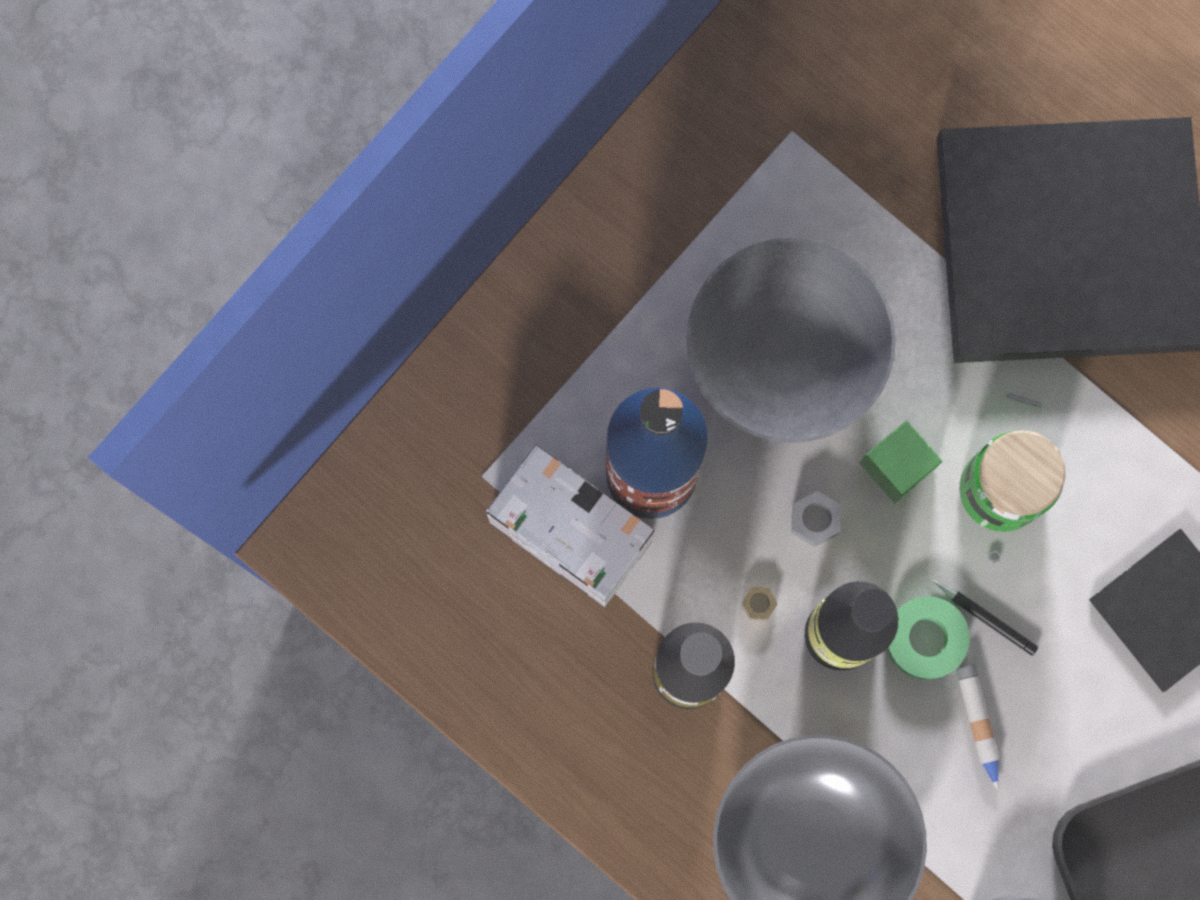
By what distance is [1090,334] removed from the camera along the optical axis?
6.154 ft

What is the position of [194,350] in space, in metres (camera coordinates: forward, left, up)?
(1.587, 0.285, 0.070)

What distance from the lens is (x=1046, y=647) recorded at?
6.109ft

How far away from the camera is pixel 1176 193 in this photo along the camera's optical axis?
1.90 m

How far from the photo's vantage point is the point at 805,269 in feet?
6.18

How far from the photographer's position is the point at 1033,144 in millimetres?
1901

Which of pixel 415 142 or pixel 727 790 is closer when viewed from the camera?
pixel 415 142

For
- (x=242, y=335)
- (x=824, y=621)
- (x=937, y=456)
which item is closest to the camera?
(x=242, y=335)

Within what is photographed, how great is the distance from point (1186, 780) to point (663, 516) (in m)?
0.48

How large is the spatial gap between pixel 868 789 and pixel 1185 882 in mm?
268

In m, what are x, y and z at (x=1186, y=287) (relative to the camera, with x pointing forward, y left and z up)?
(1.882, -0.489, 0.135)

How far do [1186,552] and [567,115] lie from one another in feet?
2.12

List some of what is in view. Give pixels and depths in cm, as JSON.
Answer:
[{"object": "nut", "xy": [824, 504], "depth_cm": 186.0}, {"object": "box", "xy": [570, 525], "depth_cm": 179.6}]

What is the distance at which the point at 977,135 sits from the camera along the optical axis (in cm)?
190.3

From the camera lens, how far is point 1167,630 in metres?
1.85

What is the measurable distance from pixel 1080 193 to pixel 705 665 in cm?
56.1

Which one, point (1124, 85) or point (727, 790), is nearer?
point (727, 790)

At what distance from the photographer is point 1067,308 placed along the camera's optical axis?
187.9cm
